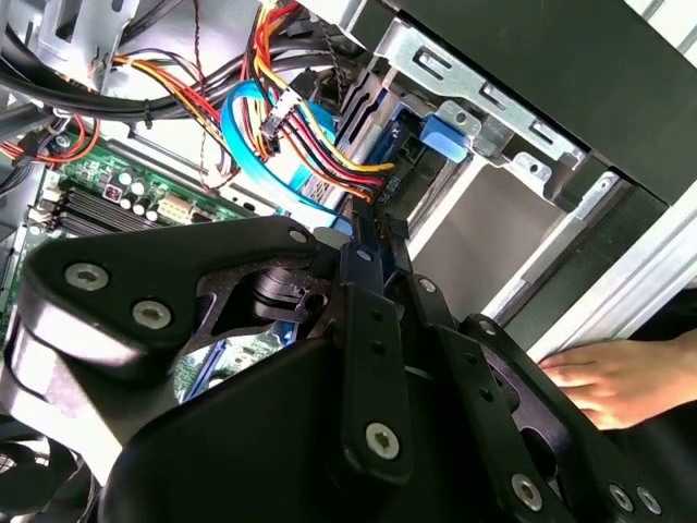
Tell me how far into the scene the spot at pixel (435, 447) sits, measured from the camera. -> 3.0 inches
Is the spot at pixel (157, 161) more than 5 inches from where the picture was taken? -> yep
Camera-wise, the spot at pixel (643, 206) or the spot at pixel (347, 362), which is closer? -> the spot at pixel (347, 362)
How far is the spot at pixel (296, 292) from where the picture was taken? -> 4.4 inches
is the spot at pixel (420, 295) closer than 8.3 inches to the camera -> yep
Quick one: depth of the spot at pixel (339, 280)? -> 4.2 inches
